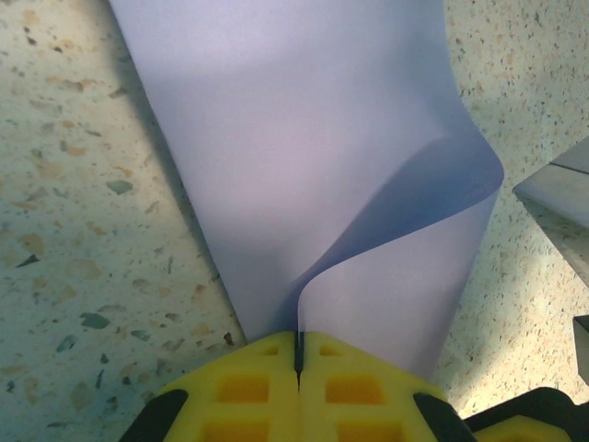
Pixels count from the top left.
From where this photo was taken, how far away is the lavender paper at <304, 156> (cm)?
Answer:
9.0
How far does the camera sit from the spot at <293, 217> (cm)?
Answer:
9.0
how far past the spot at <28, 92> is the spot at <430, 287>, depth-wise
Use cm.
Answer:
6.0
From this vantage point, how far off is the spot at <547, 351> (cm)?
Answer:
18.4
